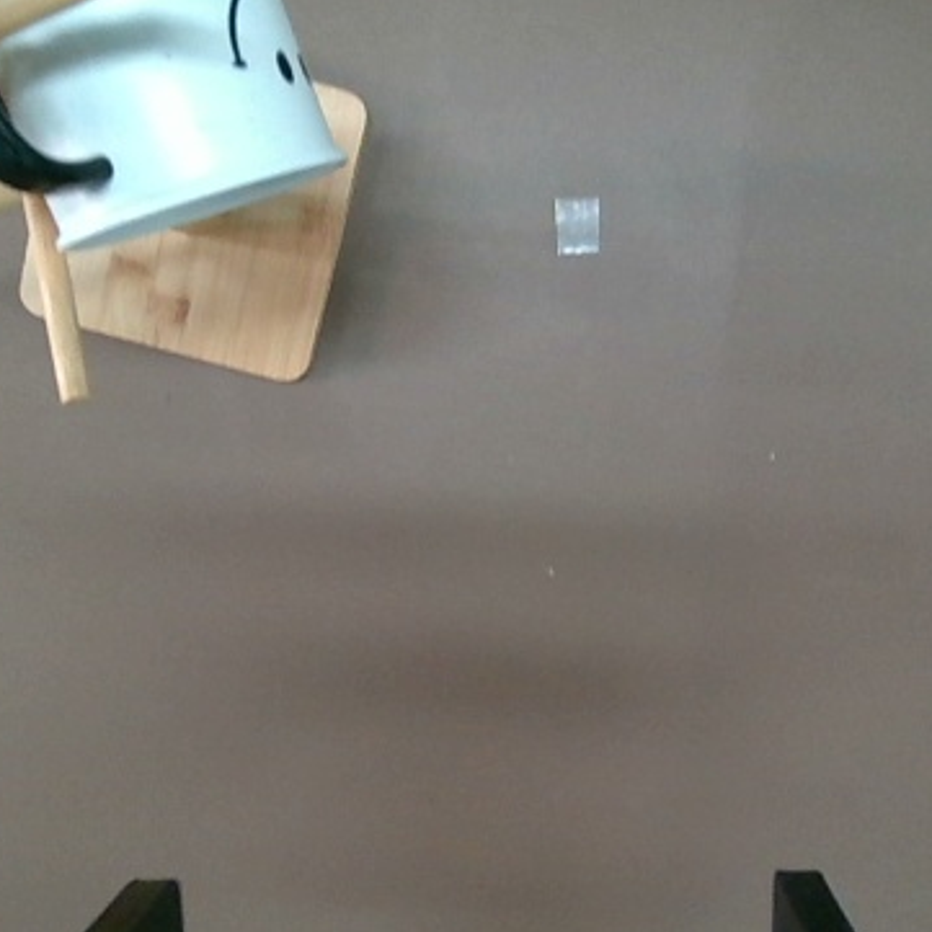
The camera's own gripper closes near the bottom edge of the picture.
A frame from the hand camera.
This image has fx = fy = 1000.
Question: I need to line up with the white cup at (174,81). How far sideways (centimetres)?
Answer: 9.3 centimetres left

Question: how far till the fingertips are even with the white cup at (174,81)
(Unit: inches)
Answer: 4.9 inches

